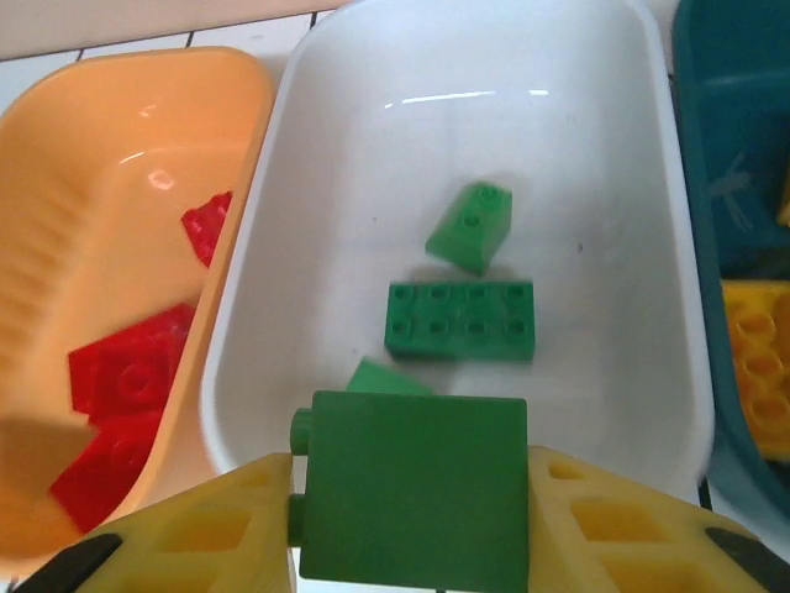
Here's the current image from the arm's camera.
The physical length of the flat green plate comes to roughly 6.3cm.
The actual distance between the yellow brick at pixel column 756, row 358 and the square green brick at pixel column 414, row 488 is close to 16.5cm.
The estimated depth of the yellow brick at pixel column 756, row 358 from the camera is 17.8cm.
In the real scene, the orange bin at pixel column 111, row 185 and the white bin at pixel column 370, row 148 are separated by 17.0cm, point to point.
